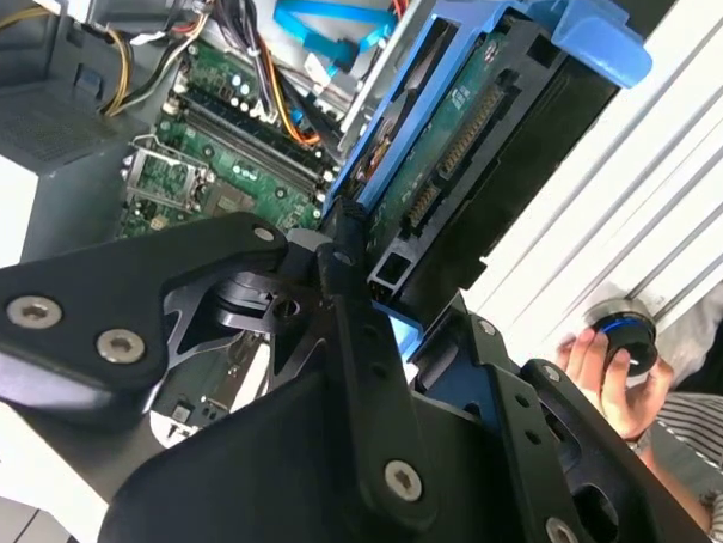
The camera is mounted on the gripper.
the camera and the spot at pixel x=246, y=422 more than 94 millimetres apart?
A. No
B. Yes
A
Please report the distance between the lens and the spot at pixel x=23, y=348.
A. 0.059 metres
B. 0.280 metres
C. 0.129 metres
A
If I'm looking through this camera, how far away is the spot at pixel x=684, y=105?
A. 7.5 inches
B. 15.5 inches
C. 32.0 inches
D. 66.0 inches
B
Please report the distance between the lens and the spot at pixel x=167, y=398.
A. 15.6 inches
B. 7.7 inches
A
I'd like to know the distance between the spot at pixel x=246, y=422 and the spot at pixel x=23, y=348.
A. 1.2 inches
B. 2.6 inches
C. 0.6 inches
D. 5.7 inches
A
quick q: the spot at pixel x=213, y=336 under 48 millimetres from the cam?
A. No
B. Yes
A
